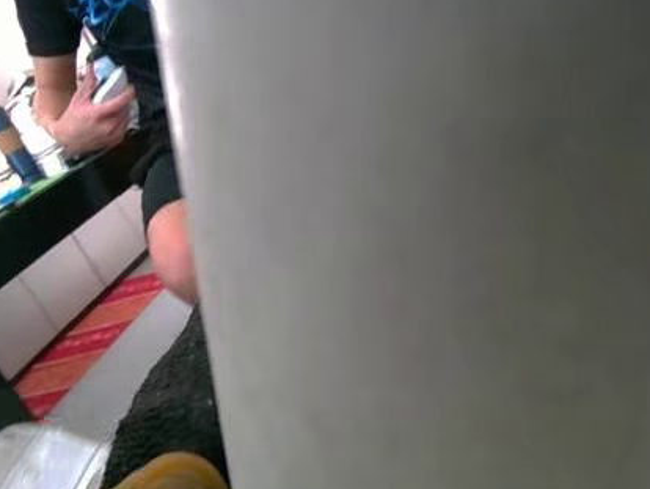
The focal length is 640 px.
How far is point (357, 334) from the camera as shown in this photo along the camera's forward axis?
0.05 meters

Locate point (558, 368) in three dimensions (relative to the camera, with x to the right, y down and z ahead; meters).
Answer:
(0.018, 0.010, 0.050)

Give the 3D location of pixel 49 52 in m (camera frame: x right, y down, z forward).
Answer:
(-0.462, -0.322, 1.053)

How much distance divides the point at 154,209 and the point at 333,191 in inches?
35.40

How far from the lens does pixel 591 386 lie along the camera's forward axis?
2.02 inches

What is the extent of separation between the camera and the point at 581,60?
40 mm

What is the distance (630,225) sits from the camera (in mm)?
45

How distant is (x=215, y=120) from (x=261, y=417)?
0.03m

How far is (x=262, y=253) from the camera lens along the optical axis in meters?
0.05

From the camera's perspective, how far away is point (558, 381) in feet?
0.17

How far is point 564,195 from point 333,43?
19mm

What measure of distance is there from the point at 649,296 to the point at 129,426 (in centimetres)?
5.4

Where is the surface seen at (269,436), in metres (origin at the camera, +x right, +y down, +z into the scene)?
(-0.005, 0.018, 0.063)

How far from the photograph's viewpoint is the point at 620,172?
0.04 meters

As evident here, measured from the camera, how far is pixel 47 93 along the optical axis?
110.3cm

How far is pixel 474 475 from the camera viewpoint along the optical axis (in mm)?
57
